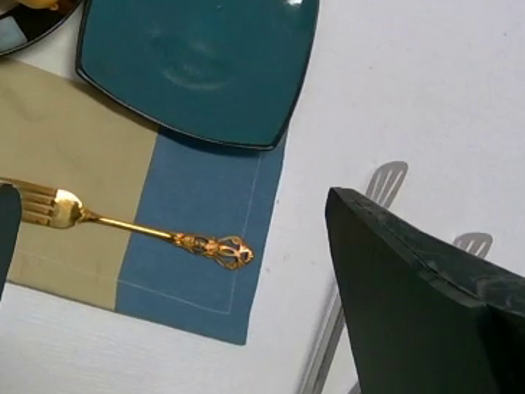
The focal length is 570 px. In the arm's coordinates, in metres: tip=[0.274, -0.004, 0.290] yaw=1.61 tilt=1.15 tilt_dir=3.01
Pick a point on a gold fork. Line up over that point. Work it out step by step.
Gold fork: pixel (49, 207)
Spot straight below the gripper: (49, 243)
Error right in the image ≈ -0.002 m
Error up in the image ≈ 0.025 m
Image right, in the arm's axes = (cos(yaw), sin(yaw)) = (cos(1.61), sin(1.61)) = (-0.039, 0.999)
Image up, in the arm's axes = (-sin(yaw), cos(yaw)) = (-0.999, -0.039)
Move = error right × image right + error up × image up = -0.002 × (-0.039, 0.999) + 0.025 × (-0.999, -0.039) = (-0.025, -0.003) m
Goal = tip + move = (0.274, -0.004) + (-0.025, -0.003) = (0.249, -0.007) m
Distance to move = √((-0.025)² + (-0.003)²) = 0.025 m
Lined up already (within 0.02 m)? 0.025 ≥ 0.02, so no
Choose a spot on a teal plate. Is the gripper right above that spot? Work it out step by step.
Teal plate: pixel (199, 15)
Spot straight below the gripper: (49, 243)
Error right in the image ≈ 0.103 m
Error up in the image ≈ 0.181 m
Image right, in the arm's axes = (cos(yaw), sin(yaw)) = (cos(1.61), sin(1.61)) = (-0.039, 0.999)
Image up, in the arm's axes = (-sin(yaw), cos(yaw)) = (-0.999, -0.039)
Move = error right × image right + error up × image up = 0.103 × (-0.039, 0.999) + 0.181 × (-0.999, -0.039) = (-0.185, 0.096) m
Goal = tip + move = (0.274, -0.004) + (-0.185, 0.096) = (0.089, 0.092) m
Distance to move = √((-0.185)² + 0.096²) = 0.208 m
Lined up (within 0.02 m)? 0.208 ≥ 0.02, so no
